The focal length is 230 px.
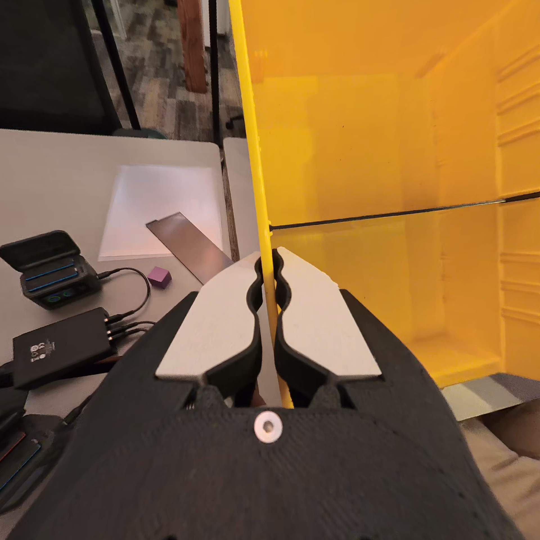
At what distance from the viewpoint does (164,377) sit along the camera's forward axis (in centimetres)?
6.3

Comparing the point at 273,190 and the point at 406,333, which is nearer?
the point at 273,190

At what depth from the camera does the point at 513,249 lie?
174 mm

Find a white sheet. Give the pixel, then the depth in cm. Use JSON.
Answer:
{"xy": [163, 204], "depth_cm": 49.2}

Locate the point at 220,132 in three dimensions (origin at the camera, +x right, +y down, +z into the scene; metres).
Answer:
(-0.431, -1.211, 1.989)

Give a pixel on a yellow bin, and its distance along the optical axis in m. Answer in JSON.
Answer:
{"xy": [365, 175], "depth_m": 0.194}

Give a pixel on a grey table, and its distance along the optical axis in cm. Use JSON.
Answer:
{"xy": [58, 175], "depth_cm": 49.0}

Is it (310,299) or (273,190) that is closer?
(310,299)

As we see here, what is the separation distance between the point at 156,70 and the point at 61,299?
3.20m

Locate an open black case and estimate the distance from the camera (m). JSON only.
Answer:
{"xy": [49, 271], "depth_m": 0.319}

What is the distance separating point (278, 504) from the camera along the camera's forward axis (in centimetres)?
3.9

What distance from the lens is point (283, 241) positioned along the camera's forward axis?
0.620 feet

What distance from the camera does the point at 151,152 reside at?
22.88 inches

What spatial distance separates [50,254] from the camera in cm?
33.1

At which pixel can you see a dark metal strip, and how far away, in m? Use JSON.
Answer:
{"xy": [189, 245], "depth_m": 0.445}

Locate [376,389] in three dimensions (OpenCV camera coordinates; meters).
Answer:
(0.028, 0.032, 0.060)

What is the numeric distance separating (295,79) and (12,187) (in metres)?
0.60

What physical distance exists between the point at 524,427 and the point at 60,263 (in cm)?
80.8

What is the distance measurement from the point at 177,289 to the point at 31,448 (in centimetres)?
23.2

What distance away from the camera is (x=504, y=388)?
37.3 centimetres

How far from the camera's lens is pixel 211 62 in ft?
5.17

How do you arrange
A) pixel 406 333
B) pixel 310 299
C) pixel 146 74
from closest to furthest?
pixel 310 299
pixel 406 333
pixel 146 74

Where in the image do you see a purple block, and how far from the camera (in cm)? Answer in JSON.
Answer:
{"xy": [159, 277], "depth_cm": 37.1}
